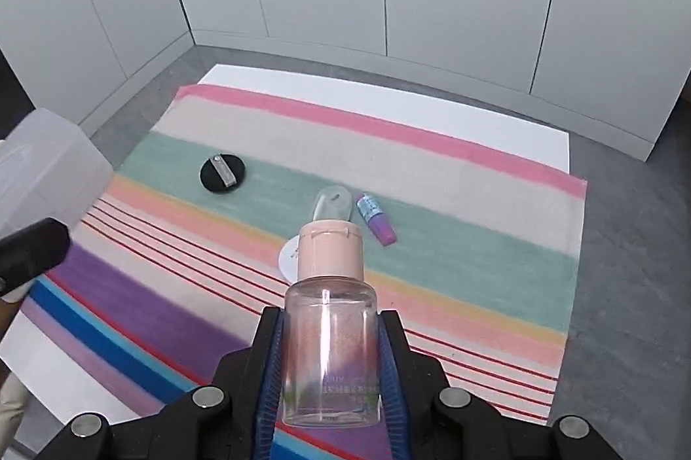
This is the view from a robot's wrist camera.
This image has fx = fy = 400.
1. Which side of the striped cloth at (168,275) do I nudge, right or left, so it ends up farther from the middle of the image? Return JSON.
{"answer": "right"}
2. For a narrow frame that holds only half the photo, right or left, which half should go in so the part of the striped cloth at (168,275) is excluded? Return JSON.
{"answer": "right"}
